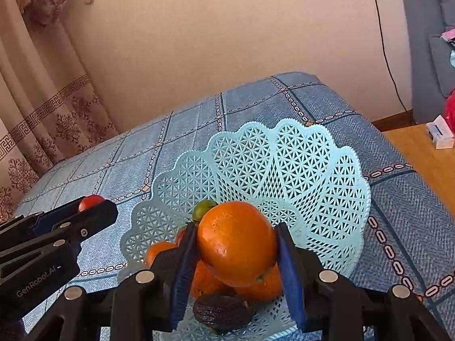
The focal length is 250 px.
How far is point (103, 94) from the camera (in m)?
1.13
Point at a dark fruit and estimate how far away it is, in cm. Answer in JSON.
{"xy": [222, 312], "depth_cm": 13.3}
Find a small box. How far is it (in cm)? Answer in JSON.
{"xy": [438, 131], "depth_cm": 74.4}
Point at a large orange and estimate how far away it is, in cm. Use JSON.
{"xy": [235, 235], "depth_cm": 10.2}
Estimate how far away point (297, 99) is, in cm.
39.0
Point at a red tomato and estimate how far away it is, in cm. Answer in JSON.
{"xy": [88, 201], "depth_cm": 16.4}
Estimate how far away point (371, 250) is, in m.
0.17
